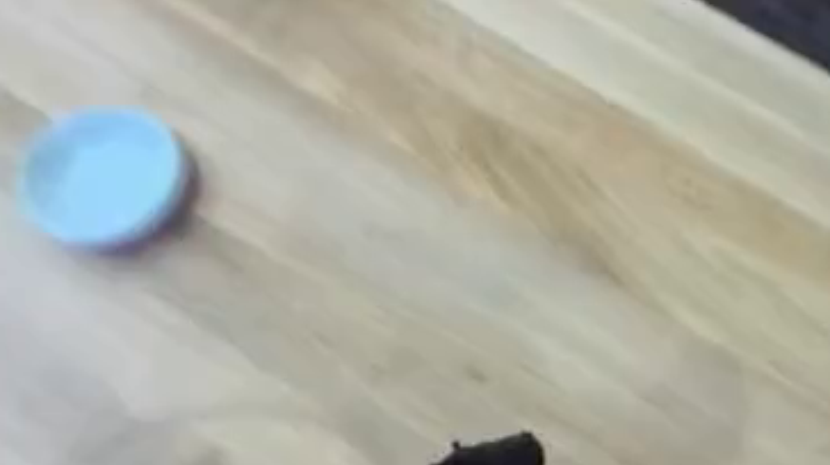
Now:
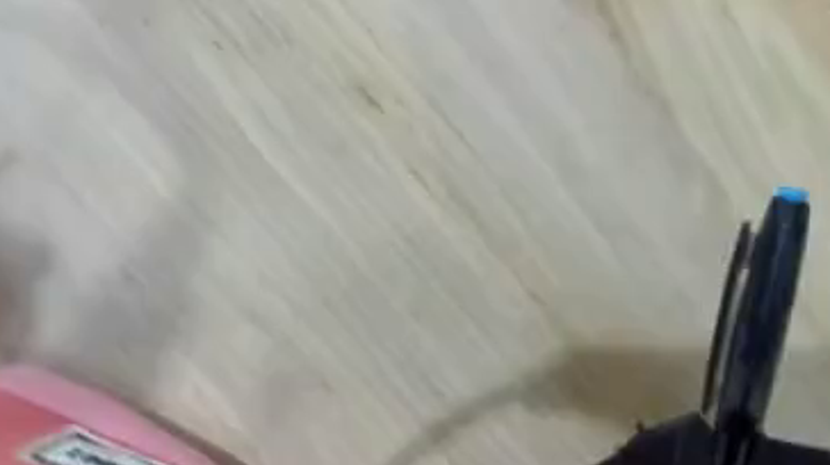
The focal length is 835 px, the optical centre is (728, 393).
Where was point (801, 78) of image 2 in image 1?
[746, 263]
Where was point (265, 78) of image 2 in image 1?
[410, 393]
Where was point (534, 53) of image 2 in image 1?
[571, 314]
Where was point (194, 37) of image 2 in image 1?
[361, 385]
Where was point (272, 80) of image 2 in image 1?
[415, 393]
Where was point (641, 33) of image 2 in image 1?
[634, 276]
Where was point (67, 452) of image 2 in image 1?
out of view
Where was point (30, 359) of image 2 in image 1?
out of view
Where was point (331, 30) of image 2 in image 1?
[442, 349]
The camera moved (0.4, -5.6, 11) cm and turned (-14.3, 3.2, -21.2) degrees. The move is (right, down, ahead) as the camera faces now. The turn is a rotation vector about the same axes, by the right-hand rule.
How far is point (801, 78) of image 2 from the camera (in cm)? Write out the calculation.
Match in image 1: (746, 263)
Lens distortion: small
Without the rotation = (746, 263) rotated by (14.3, -3.2, 21.2) degrees = (789, 49)
Shift in y = 49 − 78 = -29 px
Pixels from centre = 49 − 393 = -344 px
Depth = (focal length × move down − pixels from centre × move ahead) ÷ shift = (835 × (-5.6) − (-344) × 11) ÷ (-29) = (-4676 − (-3784)) ÷ (-29) = -892 ÷ (-29) = 30.8 cm
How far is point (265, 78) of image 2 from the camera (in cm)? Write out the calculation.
Match in image 1: (410, 393)
Lens distortion: small
Without the rotation = (410, 393) rotated by (14.3, -3.2, 21.2) degrees = (402, 47)
Shift in x = 402 − 265 = 137 px
Pixels from centre = 402 − 728 = -326 px
Depth = (focal length × move right − pixels from centre × move ahead) ÷ shift = (835 × 0.4 − (-326) × 11) ÷ 137 = (334 − (-3586)) ÷ 137 = 3920 ÷ 137 = 28.6 cm
